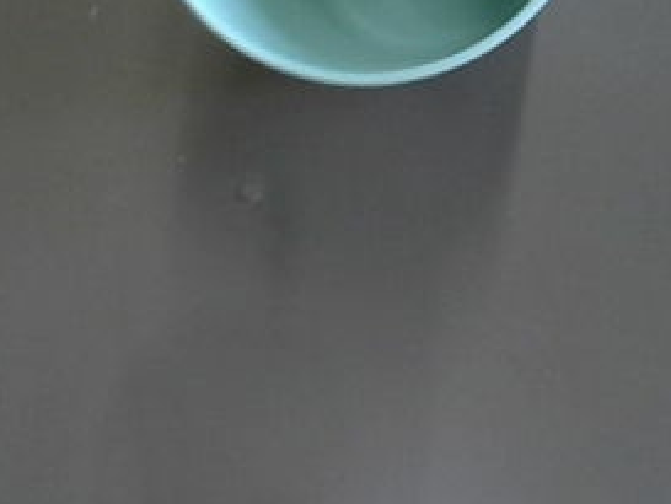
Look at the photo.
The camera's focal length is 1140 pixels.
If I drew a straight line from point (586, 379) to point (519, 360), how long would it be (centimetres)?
1.6

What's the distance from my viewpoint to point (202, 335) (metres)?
0.278

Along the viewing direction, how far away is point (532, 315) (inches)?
10.3

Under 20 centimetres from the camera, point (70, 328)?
no

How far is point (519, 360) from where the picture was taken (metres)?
0.264

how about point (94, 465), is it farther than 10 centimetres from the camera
yes

